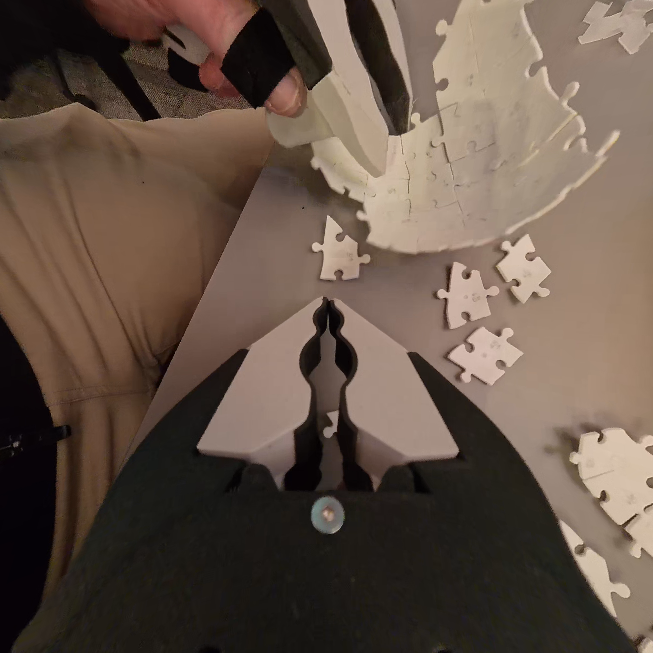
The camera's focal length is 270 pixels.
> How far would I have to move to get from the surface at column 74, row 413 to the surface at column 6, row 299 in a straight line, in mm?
My estimate is 86 mm.
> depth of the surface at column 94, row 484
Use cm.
Somewhere near 18.4 cm.
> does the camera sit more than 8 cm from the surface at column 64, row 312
Yep
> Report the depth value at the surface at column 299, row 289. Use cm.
17.0 cm.
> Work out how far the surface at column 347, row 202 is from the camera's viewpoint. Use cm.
About 17.9 cm.
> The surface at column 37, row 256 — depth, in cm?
19.4 cm.
